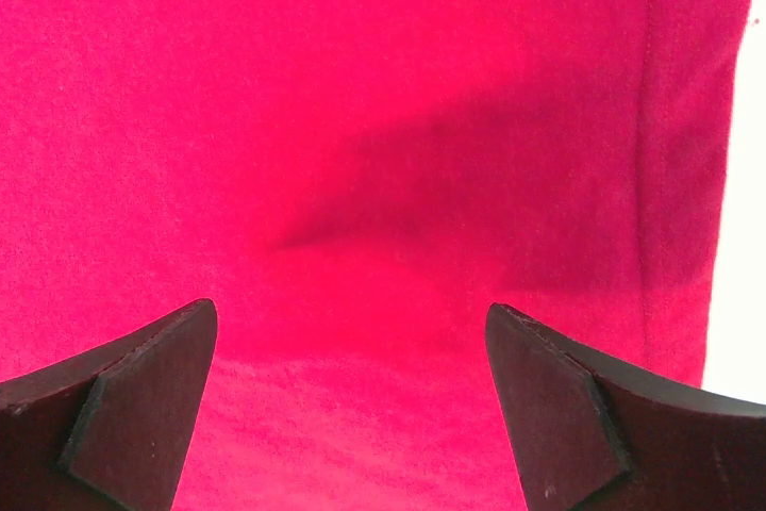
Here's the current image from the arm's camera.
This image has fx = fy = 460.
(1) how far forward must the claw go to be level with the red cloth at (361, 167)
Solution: Close to 3.4 centimeters.
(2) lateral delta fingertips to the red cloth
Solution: Probably 0.4 centimeters to the right.
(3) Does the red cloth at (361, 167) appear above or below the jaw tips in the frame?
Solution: In the frame, the red cloth at (361, 167) is above the jaw tips.
